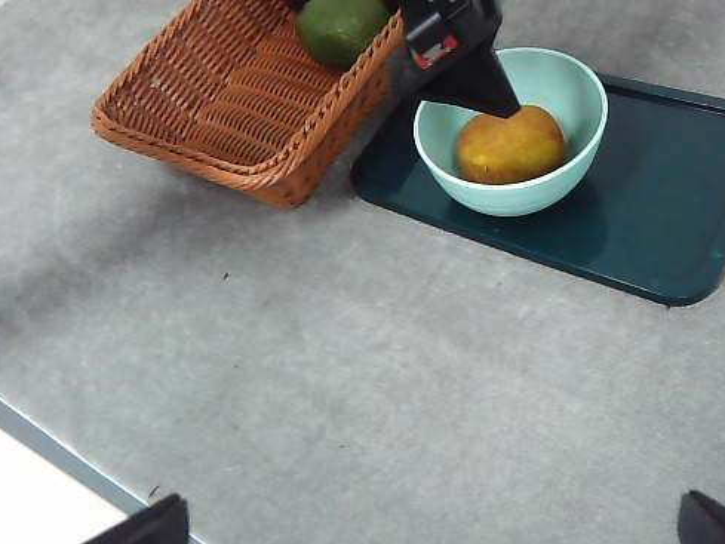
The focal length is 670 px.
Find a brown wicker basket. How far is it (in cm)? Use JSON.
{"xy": [221, 97], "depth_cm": 55.6}
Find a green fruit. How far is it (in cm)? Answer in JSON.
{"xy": [337, 30], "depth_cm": 49.8}
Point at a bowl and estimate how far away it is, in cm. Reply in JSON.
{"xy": [550, 80], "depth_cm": 44.5}
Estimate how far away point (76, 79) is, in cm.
62.7
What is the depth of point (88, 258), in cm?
51.1
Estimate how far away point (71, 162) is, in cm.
57.0
